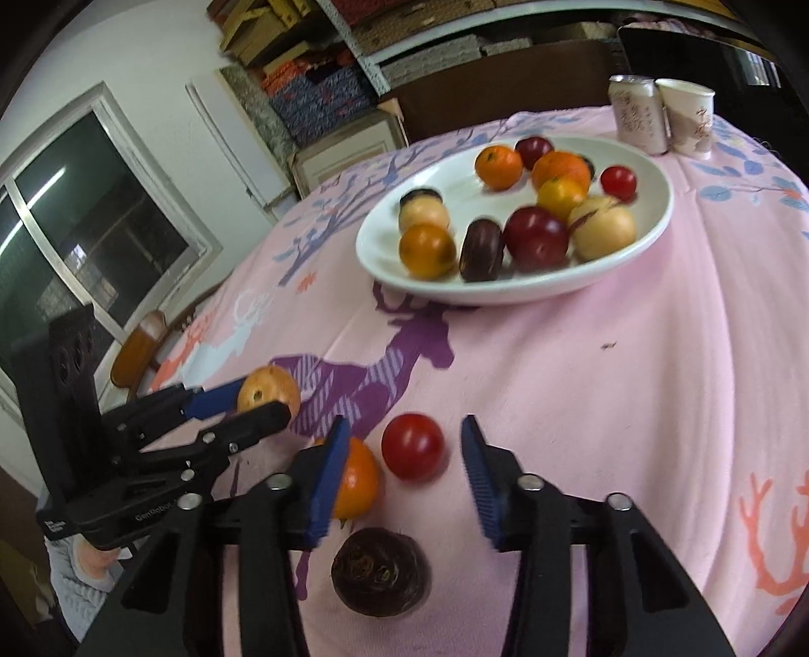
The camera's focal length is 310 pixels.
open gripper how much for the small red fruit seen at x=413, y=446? approx. 2.9 cm
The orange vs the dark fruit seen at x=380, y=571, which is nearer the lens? the dark fruit
